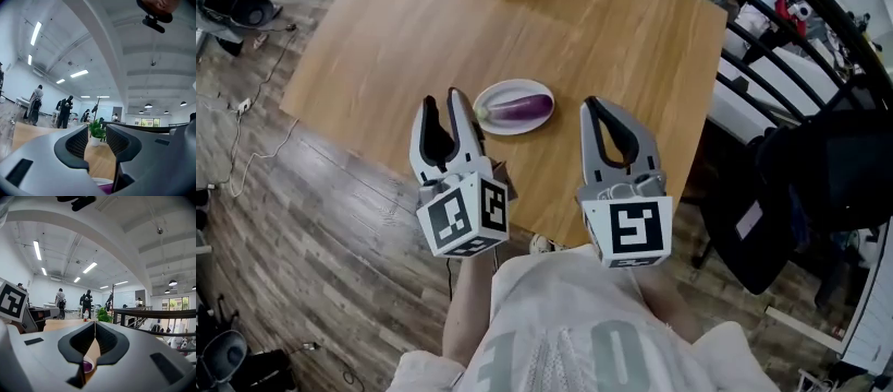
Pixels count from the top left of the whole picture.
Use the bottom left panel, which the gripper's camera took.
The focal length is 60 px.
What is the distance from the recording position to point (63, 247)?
2081 millimetres

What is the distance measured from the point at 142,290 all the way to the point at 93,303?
16.118 feet

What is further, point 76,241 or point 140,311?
point 76,241

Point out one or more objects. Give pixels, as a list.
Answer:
- eggplant [87, 365]

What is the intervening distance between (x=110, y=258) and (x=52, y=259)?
3.796 meters

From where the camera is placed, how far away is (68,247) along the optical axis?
2.148 metres

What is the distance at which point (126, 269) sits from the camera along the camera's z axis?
399.4cm

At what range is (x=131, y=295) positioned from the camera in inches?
191.64

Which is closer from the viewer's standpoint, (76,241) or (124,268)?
(76,241)

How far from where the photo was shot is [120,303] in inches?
215.02

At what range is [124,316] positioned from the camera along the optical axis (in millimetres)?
741

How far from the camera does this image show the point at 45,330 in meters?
0.387

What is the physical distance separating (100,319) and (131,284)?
18.257ft

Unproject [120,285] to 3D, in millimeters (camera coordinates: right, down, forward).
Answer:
(2363, -930, 5926)

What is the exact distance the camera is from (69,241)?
72.27 inches

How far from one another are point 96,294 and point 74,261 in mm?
4117

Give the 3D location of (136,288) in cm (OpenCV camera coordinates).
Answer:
(338.7, -50.3, 468.2)

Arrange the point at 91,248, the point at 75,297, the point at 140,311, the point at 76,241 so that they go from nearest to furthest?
the point at 140,311, the point at 76,241, the point at 91,248, the point at 75,297
